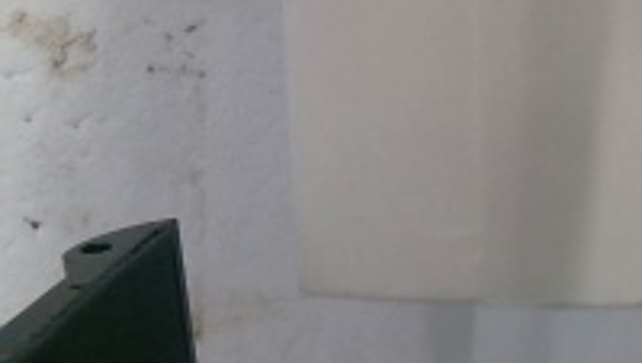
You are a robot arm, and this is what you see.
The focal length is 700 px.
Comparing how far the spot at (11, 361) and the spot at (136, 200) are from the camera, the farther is the spot at (136, 200).
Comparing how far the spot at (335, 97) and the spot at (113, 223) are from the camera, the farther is the spot at (113, 223).
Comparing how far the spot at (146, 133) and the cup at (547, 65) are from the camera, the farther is the spot at (146, 133).
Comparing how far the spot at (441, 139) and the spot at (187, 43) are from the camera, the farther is the spot at (187, 43).
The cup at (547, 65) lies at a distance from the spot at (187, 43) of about 11.7 centimetres.
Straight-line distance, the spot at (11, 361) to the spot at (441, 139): 5.0 centimetres.
